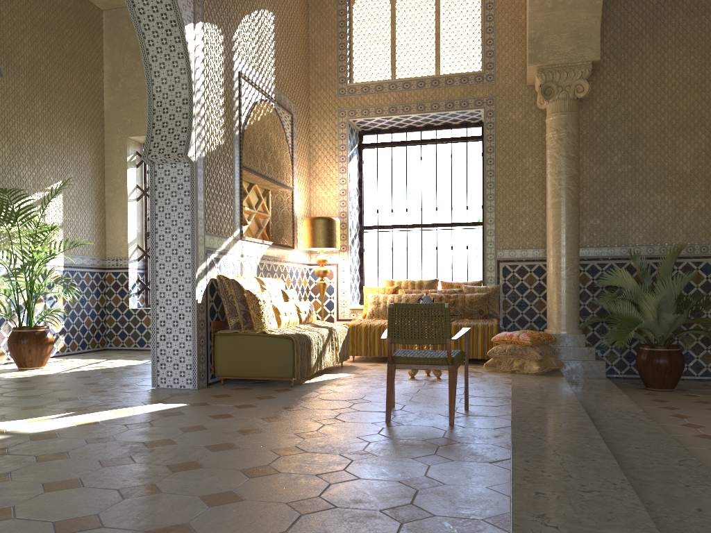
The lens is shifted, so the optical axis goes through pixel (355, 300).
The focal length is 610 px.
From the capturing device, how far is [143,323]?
14.3 meters

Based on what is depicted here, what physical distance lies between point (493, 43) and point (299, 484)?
1070cm

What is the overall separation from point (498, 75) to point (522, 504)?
33.9 ft

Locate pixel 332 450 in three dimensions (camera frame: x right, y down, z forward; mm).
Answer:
(-194, 1247, 5136)

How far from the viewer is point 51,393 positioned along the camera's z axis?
8204 millimetres

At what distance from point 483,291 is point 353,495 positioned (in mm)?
8399

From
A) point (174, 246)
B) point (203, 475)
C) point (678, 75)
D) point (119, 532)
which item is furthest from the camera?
point (678, 75)

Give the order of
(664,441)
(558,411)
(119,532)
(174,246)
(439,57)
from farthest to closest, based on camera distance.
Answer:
(439,57) > (174,246) > (558,411) > (664,441) > (119,532)

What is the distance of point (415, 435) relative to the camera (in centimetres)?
563

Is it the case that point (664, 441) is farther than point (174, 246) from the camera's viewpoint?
No

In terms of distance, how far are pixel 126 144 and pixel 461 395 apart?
1051cm

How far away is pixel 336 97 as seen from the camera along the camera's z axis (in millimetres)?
13026

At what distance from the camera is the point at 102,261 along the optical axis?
14.4 meters

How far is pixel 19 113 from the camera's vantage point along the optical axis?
39.3 feet

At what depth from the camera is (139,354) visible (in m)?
13.5

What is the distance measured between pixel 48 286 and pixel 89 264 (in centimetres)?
136

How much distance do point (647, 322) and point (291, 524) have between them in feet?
25.6

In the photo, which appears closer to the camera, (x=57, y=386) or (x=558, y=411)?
(x=558, y=411)

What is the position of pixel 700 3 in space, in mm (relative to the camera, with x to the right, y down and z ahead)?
(6348, -5460, 11297)

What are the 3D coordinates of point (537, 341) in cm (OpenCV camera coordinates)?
(292, 66, 985)

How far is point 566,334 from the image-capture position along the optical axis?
434 inches

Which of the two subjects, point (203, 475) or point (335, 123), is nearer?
point (203, 475)

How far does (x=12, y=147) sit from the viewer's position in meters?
11.8
